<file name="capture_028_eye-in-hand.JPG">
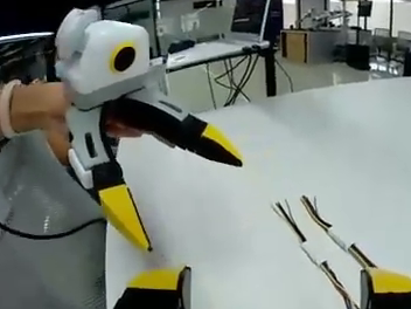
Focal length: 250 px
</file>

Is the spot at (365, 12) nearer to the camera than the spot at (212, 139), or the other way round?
the spot at (212, 139)

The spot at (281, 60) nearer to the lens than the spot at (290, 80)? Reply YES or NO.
NO

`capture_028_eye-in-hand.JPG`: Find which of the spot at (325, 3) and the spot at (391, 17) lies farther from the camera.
the spot at (325, 3)

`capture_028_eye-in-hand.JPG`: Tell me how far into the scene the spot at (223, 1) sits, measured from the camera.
5.00 meters

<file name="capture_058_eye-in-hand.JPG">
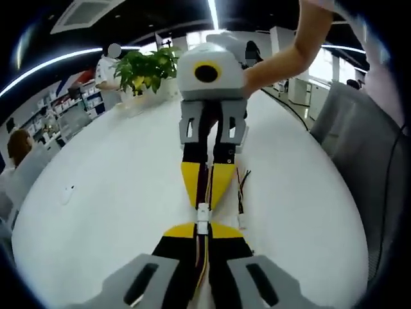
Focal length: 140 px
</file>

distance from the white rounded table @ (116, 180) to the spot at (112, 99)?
1.13 meters

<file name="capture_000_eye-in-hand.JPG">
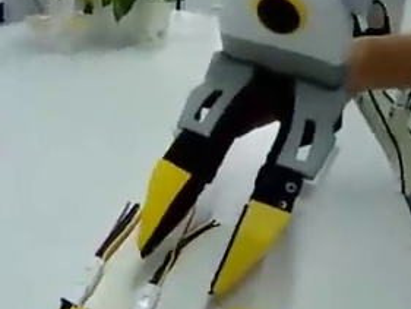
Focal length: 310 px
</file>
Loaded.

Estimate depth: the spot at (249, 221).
0.14 meters

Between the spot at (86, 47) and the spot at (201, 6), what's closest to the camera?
the spot at (86, 47)

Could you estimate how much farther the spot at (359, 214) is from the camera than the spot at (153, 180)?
0.10 meters

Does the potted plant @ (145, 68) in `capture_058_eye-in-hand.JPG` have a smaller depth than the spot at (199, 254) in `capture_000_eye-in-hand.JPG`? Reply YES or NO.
NO

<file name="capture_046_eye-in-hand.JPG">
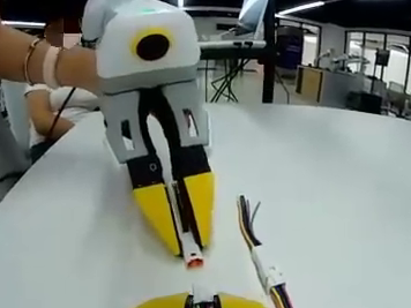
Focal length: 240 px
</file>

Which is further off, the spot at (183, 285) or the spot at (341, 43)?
the spot at (341, 43)

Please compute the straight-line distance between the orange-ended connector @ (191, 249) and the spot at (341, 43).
7.00 meters

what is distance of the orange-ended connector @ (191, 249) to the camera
0.15 meters

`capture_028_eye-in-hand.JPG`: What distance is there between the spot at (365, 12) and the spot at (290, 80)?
2.24 meters

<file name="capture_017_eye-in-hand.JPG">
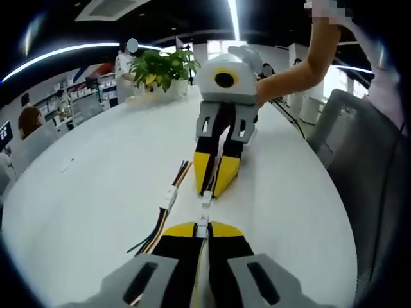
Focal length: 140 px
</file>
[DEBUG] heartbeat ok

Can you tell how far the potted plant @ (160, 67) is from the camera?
0.52 meters

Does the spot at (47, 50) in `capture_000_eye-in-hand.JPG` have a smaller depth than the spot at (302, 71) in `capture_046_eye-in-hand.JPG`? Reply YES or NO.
YES

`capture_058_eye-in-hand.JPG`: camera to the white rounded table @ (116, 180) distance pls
0.22 meters

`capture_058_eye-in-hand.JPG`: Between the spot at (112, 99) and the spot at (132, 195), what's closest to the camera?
the spot at (132, 195)

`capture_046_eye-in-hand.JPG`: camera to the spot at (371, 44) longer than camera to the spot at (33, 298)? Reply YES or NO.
YES

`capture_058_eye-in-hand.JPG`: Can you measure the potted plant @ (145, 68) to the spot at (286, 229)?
0.69 meters

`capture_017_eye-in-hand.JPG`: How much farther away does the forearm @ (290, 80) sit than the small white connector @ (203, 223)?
0.09 meters

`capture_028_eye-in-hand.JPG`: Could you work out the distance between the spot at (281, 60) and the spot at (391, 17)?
2.81 meters

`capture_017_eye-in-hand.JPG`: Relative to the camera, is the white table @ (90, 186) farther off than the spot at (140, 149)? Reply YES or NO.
NO

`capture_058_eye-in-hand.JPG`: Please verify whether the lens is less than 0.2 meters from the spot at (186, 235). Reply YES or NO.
YES

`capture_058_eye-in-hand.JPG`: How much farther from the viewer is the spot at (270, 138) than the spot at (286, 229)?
0.15 meters

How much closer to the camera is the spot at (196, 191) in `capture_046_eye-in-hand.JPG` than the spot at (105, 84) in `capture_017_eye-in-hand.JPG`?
3.20 meters

